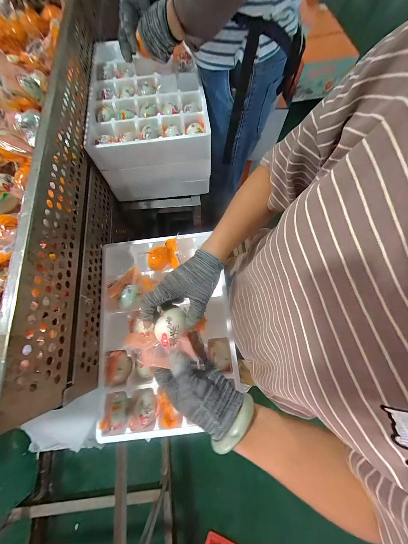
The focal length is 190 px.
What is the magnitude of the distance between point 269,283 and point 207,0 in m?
0.518

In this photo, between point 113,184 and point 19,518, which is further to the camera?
point 19,518

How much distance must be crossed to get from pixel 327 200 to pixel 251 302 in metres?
0.174

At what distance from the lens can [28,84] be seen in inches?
17.26

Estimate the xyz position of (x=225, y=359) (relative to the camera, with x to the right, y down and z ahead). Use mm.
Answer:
(46, 192, 423)

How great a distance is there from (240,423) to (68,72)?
0.747 meters

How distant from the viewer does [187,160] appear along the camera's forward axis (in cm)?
50.7

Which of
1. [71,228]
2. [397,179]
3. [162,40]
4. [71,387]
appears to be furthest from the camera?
[162,40]

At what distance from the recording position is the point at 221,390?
9.99 inches

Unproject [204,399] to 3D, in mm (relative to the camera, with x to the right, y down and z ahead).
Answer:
(0, 154, 234)

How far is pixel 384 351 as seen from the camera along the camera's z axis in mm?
138

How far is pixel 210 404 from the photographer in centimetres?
23.2

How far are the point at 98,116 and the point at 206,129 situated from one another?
28.8 centimetres

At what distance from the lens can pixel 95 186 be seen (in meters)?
0.497

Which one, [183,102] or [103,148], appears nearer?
[103,148]

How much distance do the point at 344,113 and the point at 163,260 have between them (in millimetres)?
377

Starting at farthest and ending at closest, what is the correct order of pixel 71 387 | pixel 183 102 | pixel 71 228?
pixel 183 102
pixel 71 228
pixel 71 387

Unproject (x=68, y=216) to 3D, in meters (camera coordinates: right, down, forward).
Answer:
(-0.263, -0.107, 0.377)

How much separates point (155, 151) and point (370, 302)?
0.512m

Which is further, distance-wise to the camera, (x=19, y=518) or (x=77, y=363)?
(x=19, y=518)

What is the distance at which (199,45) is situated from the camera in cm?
41.6

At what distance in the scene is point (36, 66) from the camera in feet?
1.742

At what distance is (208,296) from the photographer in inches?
11.17
